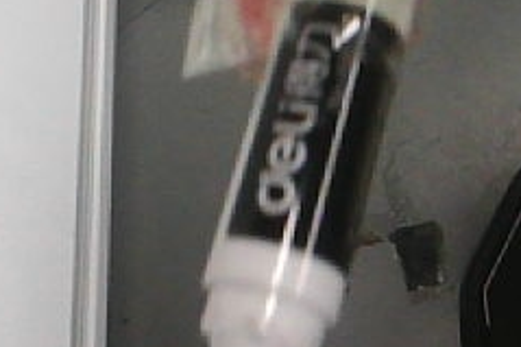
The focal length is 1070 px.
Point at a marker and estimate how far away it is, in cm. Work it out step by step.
Position in the image: (284, 241)
Opposite edges: (240, 149), (369, 182)
Size in pixels = sqrt((369 - 240)^2 + (182 - 149)^2) = 133 px
Real size ≈ 1.5 cm
Depth = focal length * real size / size in pixels = 1070 * 1.5 / 133 = 12.1 cm
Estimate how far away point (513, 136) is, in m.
1.147
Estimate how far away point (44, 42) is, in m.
0.448
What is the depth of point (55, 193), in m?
0.435
